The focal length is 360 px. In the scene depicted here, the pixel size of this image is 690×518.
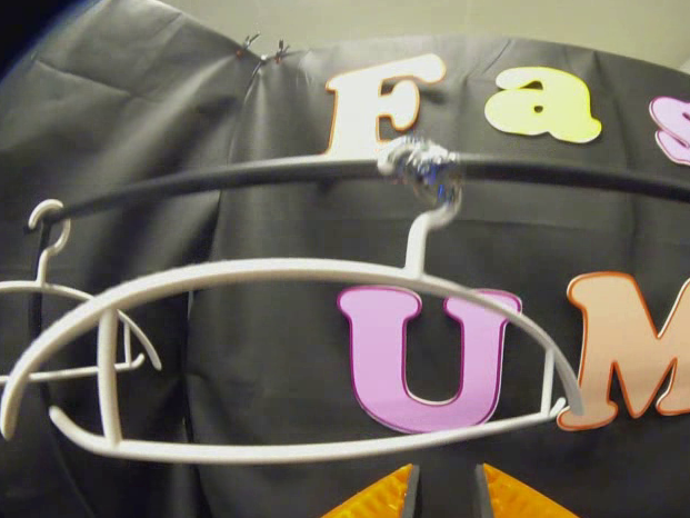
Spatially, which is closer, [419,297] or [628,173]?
[628,173]

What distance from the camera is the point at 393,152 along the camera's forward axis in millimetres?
178

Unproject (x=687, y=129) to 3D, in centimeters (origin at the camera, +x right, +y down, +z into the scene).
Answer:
(70.1, -37.9, 46.1)

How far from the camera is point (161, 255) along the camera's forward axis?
2.084 feet

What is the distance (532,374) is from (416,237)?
457 mm

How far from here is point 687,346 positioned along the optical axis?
1.186ft

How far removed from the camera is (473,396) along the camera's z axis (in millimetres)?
501

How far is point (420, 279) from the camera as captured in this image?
163mm

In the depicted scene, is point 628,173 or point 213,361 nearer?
point 628,173

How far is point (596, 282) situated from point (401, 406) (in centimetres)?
39.2

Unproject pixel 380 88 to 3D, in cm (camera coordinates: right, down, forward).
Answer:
(4.9, -42.8, 70.4)

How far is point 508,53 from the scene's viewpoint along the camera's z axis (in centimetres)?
64.2

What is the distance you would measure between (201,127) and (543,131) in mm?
734

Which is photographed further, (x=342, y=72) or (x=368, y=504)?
(x=342, y=72)

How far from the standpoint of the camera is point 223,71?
2.619ft

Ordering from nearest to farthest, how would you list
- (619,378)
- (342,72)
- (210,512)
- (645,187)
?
(645,187)
(619,378)
(210,512)
(342,72)

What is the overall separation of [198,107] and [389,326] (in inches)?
28.09

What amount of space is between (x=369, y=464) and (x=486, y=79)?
88.1cm

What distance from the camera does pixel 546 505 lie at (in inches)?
3.24

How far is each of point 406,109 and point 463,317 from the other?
47.7cm

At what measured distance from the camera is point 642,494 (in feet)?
1.086

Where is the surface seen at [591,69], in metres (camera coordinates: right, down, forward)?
(0.501, -0.529, 0.561)

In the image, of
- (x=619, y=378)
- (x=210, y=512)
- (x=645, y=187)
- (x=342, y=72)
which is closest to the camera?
(x=645, y=187)
